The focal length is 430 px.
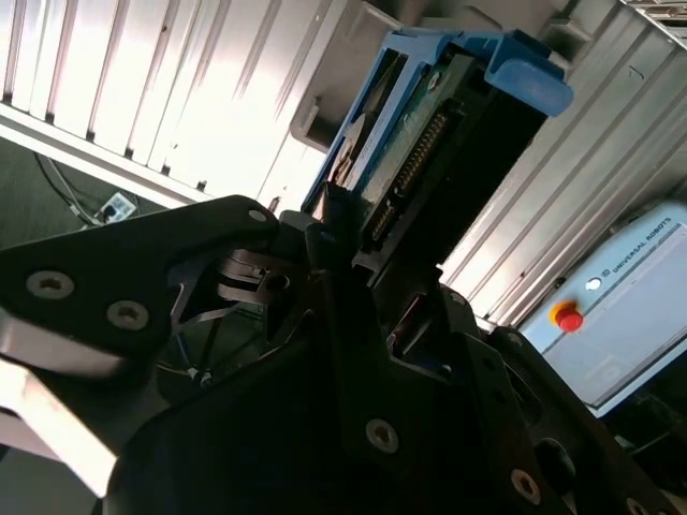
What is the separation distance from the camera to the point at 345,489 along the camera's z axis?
6.2cm

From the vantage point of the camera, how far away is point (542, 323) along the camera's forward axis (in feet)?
1.731

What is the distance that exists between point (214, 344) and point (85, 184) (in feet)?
2.332

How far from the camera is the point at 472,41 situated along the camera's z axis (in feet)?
0.365

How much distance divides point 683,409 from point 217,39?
7.431 ft

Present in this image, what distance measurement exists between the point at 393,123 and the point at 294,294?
2.96 inches

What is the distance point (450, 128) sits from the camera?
0.349 feet

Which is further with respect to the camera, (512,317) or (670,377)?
(670,377)

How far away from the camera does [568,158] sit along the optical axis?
1.520 ft

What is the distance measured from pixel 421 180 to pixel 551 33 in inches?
14.50

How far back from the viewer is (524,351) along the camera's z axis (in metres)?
0.116

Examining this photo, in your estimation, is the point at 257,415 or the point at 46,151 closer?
the point at 257,415

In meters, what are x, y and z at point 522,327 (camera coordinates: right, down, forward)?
(0.230, 0.092, 0.539)

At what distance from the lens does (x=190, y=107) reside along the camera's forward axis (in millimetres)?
427

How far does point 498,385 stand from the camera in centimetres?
8.9

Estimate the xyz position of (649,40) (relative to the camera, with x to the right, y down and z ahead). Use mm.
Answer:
(298, -208, 406)

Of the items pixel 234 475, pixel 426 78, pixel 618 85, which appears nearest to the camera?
pixel 234 475

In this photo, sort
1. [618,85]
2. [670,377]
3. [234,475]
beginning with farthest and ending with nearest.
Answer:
[670,377] > [618,85] > [234,475]

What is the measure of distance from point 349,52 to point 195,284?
35.9 centimetres

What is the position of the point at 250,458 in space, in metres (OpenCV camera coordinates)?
(-0.013, 0.029, 0.060)

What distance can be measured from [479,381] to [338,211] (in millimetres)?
75

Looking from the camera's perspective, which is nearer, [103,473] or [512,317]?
[103,473]

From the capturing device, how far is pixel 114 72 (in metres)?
0.408
